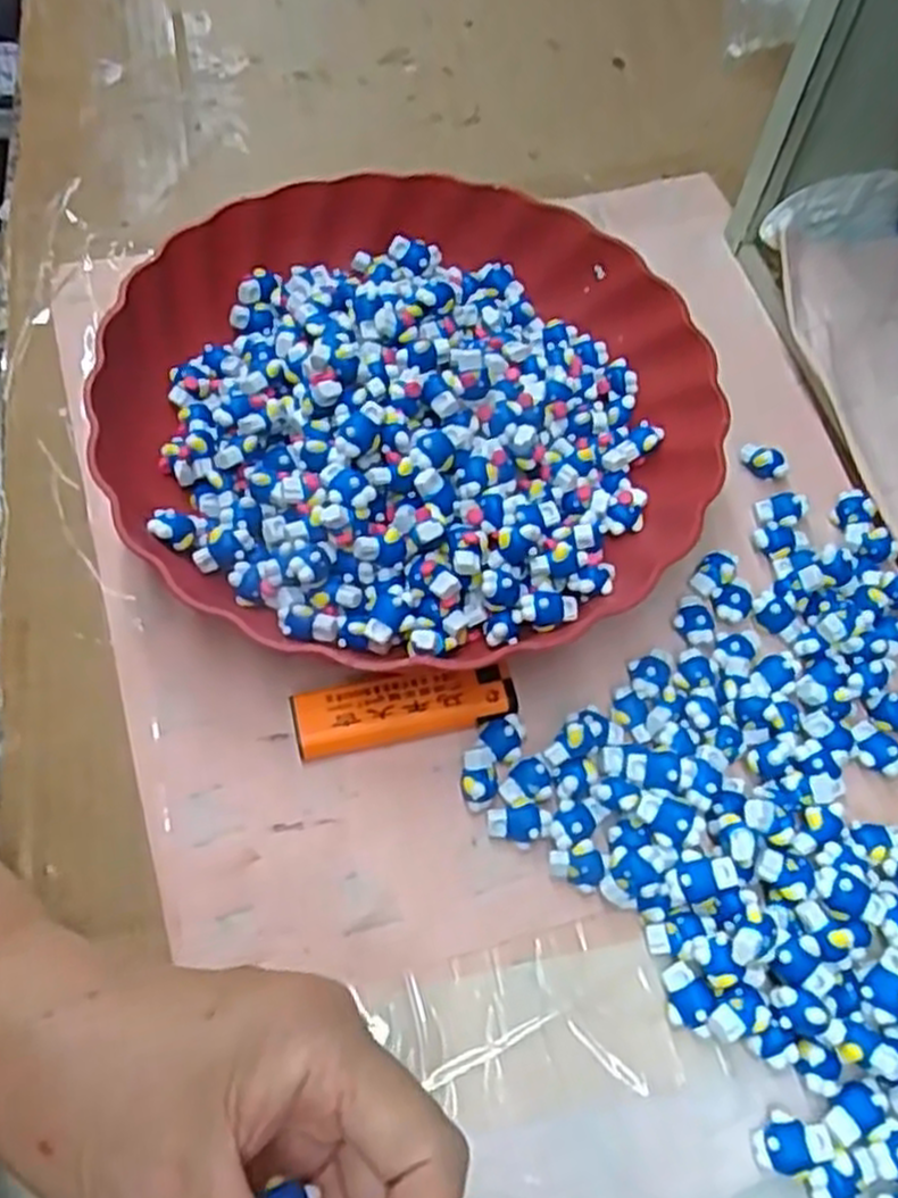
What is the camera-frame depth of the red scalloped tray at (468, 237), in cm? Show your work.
Opposite edges: (85, 414), (731, 414)
Physical size across the view ≈ 27.0 cm
Size in the image = 731 - 85 = 646 px
Focal length ≈ 880 px
Depth = focal length × physical size / size in the image = 880 × 27.0 / 646 = 36.8 cm
